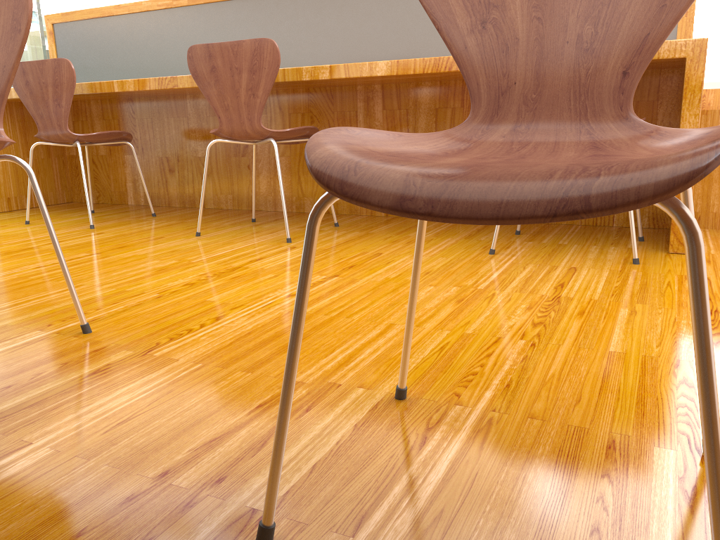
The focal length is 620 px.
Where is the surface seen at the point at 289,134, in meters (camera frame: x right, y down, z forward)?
(-0.25, -0.48, 2.23)

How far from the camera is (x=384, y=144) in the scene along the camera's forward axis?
70 centimetres

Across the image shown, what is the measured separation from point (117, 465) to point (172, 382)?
0.26 m

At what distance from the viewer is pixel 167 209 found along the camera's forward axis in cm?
318

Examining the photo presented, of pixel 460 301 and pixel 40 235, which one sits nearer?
pixel 460 301

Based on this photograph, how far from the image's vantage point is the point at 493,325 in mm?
1258

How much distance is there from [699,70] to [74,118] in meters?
3.05

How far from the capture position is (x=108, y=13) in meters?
3.22

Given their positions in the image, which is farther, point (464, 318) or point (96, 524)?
point (464, 318)

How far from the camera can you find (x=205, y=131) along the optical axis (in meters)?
3.07

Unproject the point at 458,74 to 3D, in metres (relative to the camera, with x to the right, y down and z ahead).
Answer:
(0.34, -0.68, 2.18)

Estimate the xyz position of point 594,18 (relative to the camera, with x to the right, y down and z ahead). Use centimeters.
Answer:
(26, -28, 69)

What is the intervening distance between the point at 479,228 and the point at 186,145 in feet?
5.25

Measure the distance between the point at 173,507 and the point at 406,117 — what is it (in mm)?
2154

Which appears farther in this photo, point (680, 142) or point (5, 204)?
point (5, 204)

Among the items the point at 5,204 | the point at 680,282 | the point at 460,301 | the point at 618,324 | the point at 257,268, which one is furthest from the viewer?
the point at 5,204

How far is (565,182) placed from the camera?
453 mm

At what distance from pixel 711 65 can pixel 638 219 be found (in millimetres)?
7415

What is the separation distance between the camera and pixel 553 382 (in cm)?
98

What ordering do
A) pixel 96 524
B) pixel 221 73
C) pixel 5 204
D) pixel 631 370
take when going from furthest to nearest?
pixel 5 204 > pixel 221 73 > pixel 631 370 > pixel 96 524

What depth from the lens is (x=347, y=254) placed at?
6.45 feet

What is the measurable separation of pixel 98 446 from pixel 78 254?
1.42m

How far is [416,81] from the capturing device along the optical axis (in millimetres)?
2504
